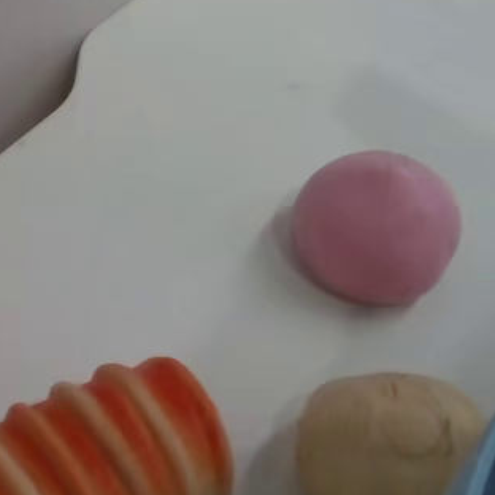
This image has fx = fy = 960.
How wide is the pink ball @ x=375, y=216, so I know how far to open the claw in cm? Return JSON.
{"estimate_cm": 6.1}

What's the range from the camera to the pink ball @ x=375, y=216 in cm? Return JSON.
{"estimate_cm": 36.0}

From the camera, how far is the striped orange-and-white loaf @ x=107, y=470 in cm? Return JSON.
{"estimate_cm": 28.0}

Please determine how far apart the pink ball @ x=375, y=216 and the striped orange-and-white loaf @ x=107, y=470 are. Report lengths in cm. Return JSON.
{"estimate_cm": 14.3}

